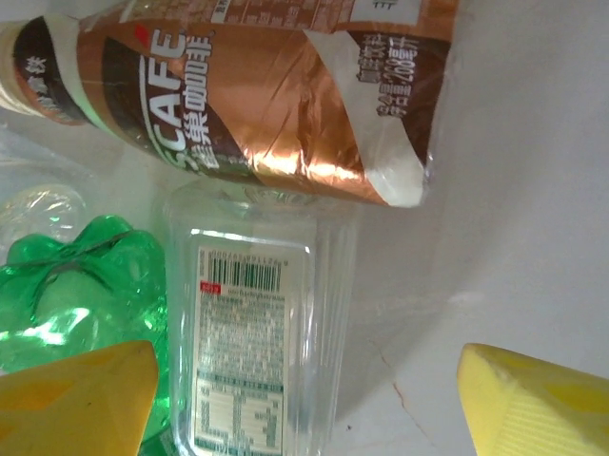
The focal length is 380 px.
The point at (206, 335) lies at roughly one hundred seven millimetres from the camera.
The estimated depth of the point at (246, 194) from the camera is one hundred five millimetres.
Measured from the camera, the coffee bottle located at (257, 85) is eighty-five millimetres away.
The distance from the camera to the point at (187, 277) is one hundred four millimetres.
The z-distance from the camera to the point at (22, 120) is one hundred sixty-three millimetres.
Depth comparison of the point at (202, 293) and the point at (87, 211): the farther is the point at (87, 211).
